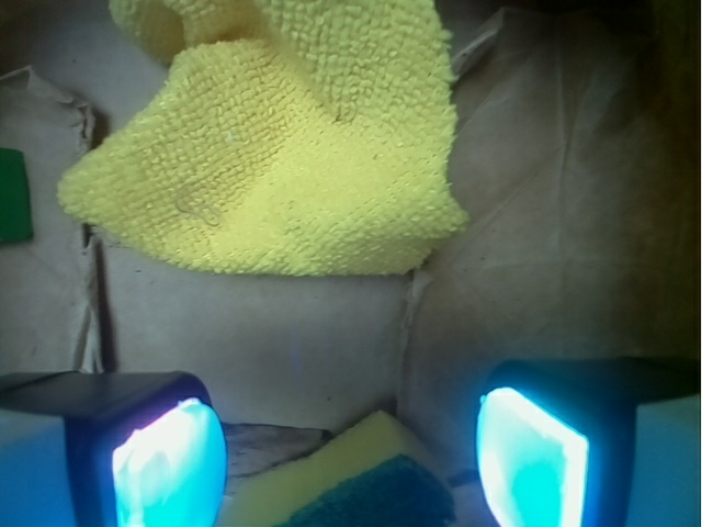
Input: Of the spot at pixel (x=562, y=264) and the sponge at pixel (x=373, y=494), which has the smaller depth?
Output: the sponge at pixel (x=373, y=494)
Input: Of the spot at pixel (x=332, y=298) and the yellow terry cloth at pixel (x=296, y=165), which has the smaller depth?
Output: the yellow terry cloth at pixel (x=296, y=165)
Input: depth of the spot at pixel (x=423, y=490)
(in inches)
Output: 4 in
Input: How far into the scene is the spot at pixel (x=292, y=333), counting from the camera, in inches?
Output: 5 in
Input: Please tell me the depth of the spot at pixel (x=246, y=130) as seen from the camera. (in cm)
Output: 9 cm
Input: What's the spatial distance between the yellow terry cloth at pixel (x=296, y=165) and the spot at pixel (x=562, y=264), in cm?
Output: 9 cm
